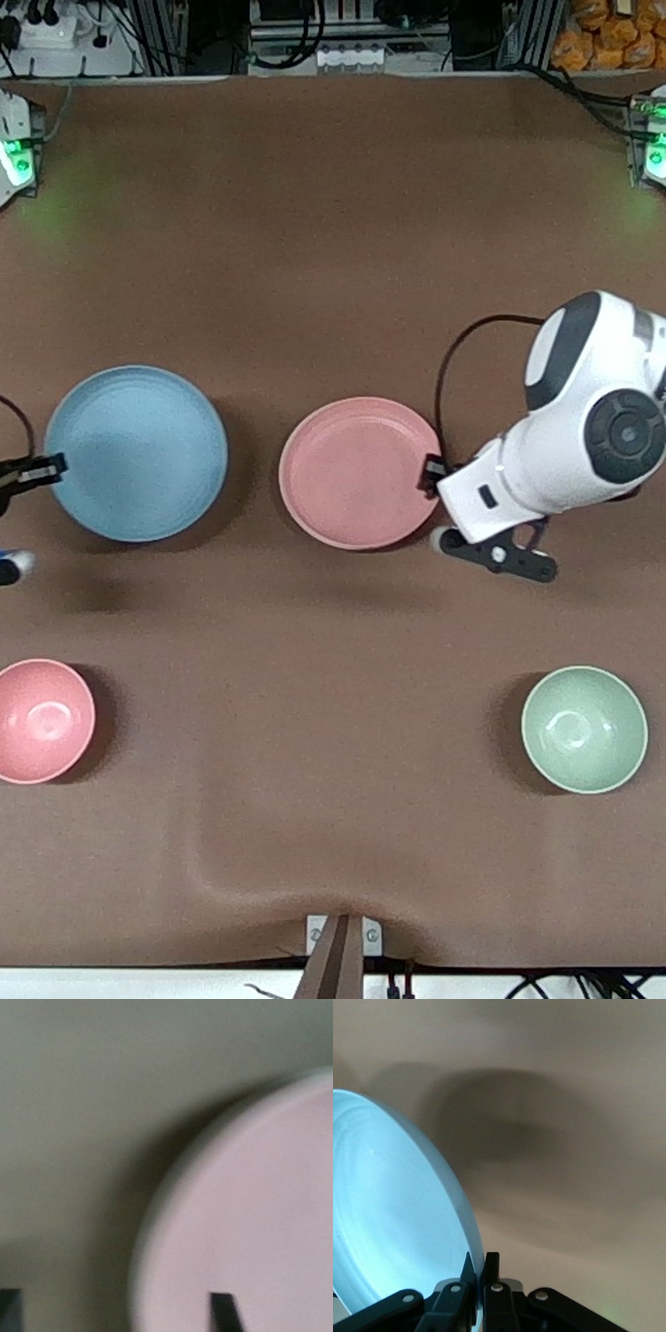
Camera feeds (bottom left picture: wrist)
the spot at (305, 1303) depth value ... 28 cm
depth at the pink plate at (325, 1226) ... 27 cm
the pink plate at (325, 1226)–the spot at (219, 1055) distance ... 10 cm
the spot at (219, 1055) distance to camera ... 24 cm
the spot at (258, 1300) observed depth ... 27 cm
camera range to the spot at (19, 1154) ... 23 cm
